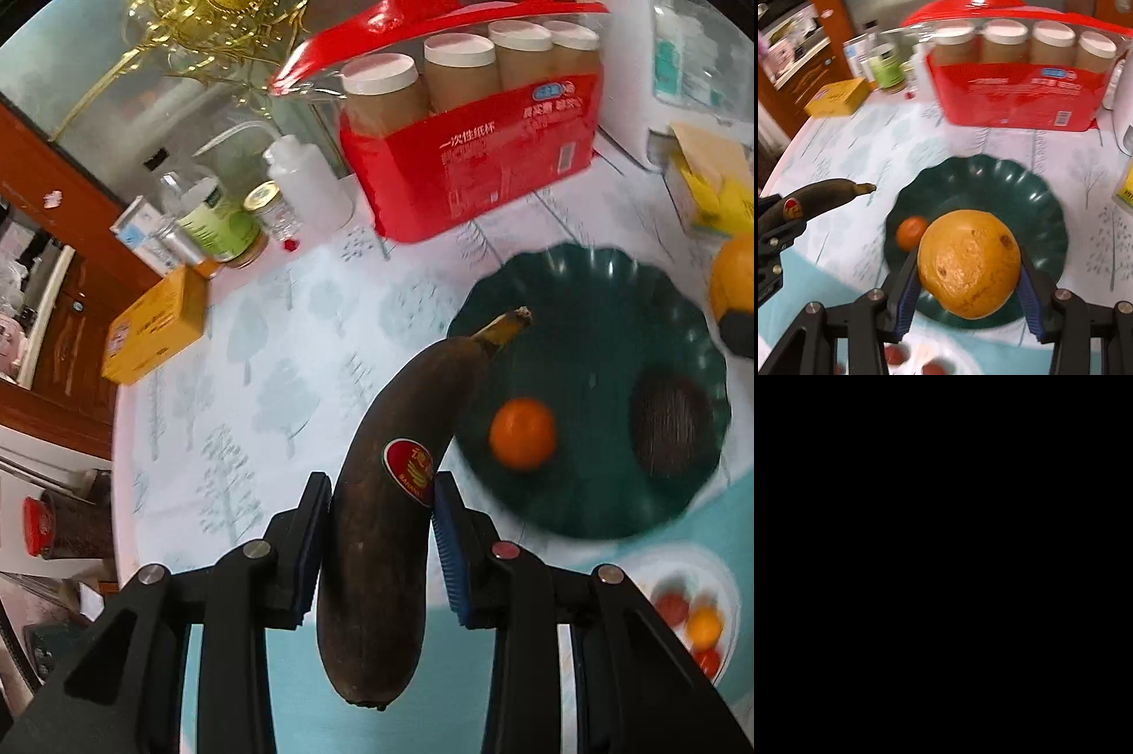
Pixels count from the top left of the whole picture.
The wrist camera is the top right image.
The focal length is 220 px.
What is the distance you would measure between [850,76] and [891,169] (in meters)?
0.428

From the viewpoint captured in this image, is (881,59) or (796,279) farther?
(881,59)

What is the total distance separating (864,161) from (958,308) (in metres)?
0.372

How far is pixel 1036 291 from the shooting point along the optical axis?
0.242 feet

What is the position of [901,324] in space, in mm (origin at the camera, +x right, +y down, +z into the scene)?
(-17, 49, 67)

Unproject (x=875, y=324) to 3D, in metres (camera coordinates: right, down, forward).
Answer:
(-0.025, 0.046, 0.062)

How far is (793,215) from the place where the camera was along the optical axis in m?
0.155

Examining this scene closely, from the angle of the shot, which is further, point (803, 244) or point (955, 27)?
point (803, 244)

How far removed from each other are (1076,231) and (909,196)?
242 millimetres

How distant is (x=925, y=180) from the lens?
32.5 centimetres

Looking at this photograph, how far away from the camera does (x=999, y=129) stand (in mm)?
380

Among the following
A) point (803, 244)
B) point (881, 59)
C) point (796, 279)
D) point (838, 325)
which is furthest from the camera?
point (881, 59)

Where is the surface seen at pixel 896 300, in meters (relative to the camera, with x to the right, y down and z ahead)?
(-0.020, 0.042, 0.074)

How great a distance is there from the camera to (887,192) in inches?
14.07

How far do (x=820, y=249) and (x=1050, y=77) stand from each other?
450mm

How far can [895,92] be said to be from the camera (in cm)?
50.7

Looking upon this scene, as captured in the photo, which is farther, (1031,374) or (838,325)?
(1031,374)

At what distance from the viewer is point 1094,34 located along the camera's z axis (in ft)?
0.630

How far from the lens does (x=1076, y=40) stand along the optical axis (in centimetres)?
20.5

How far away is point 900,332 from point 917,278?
0.035 meters

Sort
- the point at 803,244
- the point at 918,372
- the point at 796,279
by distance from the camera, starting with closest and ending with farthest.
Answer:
1. the point at 918,372
2. the point at 796,279
3. the point at 803,244

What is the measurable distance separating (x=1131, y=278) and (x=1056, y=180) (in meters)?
0.192

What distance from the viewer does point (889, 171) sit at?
1.239 feet
